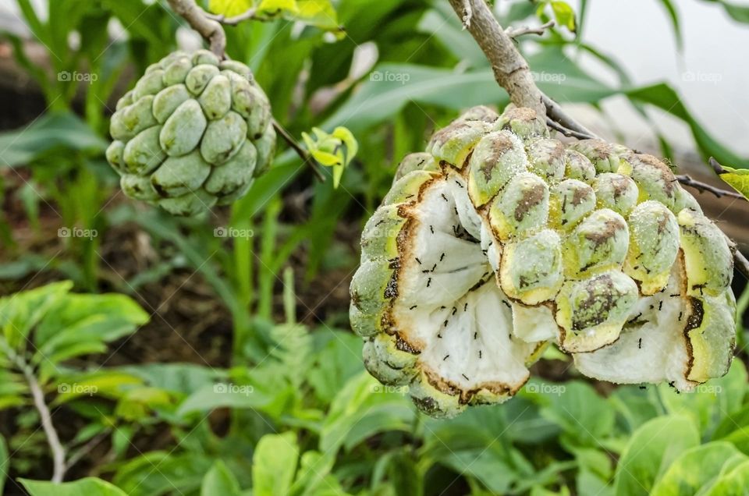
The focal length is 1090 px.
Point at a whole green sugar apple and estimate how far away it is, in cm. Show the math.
Position in the image: (537, 266)
Edge pixels: (363, 263), (731, 272)
Size in pixels = √((731 − 363)² + (272 − 263)²) = 368 px
Real size ≈ 9.7 cm
Distance from the camera = focal length × real size ÷ size in pixels = 1090 × 9.7 ÷ 368 = 28.7 cm
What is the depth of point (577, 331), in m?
0.275
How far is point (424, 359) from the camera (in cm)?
30.3
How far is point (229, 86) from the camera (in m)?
0.354
